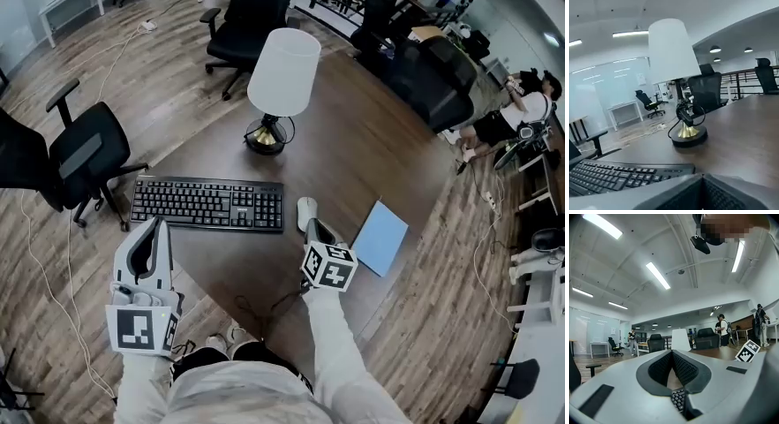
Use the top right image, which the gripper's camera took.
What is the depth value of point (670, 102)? Approximately 690.4 centimetres.
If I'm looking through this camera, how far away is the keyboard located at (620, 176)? Its depth is about 27.0 centimetres.
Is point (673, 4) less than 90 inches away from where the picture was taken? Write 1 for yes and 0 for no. 0
